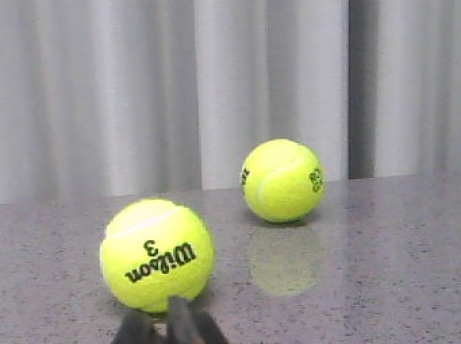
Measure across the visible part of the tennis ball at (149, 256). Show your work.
Real size ≈ 6.8 cm
Edges: (104, 278), (208, 229)
Size in pixels = √((208 - 104)² + (278 - 229)²) = 115 px
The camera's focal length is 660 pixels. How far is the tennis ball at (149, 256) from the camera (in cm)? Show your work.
Distance = focal length · real size / size in pixels = 660 · 6.8 / 115 = 39.0 cm
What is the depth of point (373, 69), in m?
0.66
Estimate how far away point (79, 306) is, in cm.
42.1
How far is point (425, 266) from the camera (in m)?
0.44
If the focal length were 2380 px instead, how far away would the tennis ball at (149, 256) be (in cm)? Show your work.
Distance = focal length · real size / size in pixels = 2380 · 6.8 / 115 = 140.7 cm
